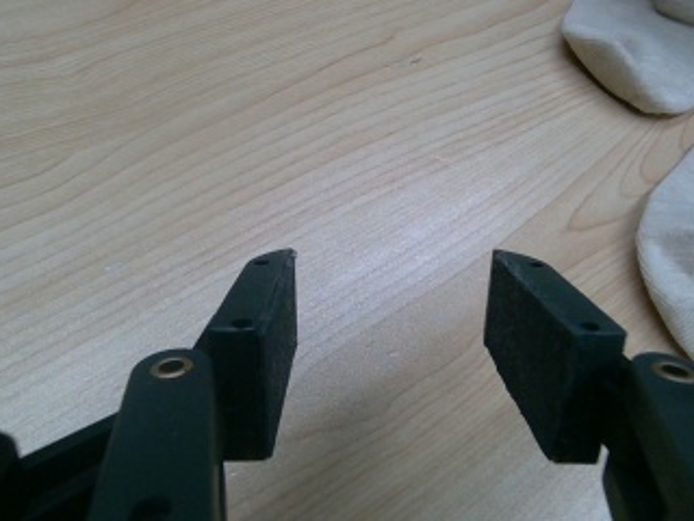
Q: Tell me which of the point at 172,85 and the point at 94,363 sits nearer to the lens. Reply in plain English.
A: Of the point at 172,85 and the point at 94,363, the one in front from the camera's view is the point at 94,363.
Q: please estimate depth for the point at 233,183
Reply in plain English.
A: In camera coordinates, the point at 233,183 has a depth of 17.5 cm.
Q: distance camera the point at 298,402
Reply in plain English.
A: The point at 298,402 has a depth from the camera of 13.3 cm.
